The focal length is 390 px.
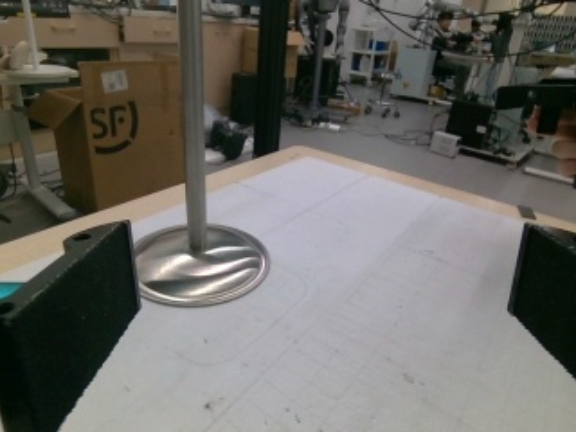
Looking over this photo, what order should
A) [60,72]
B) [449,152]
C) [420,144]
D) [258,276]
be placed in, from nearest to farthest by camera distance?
1. [258,276]
2. [60,72]
3. [449,152]
4. [420,144]

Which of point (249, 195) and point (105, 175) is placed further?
point (105, 175)

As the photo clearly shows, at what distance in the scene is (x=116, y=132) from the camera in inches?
65.04

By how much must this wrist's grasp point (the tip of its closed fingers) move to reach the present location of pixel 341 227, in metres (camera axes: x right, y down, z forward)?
(0.059, 0.007, 0.385)

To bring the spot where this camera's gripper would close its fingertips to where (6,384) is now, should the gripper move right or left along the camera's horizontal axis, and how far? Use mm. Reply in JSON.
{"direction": "left", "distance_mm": 49}

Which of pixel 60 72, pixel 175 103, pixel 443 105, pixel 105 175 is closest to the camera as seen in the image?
pixel 60 72

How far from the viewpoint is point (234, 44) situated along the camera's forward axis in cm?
339.4

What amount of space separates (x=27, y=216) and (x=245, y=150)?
1433 mm

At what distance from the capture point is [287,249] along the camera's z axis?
0.440 m

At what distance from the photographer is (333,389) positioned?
0.276 m

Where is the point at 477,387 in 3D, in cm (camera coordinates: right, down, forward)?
(14.1, 12.7, 28.9)

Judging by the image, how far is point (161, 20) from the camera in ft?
9.114

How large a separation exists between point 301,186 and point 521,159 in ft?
9.950

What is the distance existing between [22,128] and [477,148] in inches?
118.23

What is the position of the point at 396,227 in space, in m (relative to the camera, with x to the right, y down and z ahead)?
(0.142, 0.015, 0.512)

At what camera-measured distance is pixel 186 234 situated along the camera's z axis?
0.432 meters

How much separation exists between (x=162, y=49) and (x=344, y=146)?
155.1cm

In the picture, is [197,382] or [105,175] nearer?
[197,382]

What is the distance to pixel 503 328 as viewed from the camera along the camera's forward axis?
351mm

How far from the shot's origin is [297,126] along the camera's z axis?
3.574 m

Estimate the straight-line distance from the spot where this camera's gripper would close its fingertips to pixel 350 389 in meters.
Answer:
0.204

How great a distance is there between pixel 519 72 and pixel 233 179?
343.5 cm

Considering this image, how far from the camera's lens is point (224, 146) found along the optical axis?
2605 mm

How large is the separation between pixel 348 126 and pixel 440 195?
3210 millimetres

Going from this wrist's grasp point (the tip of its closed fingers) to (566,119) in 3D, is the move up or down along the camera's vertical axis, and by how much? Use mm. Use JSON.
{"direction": "up", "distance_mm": 106}

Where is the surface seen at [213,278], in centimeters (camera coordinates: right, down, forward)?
(-7.1, 5.9, 37.0)
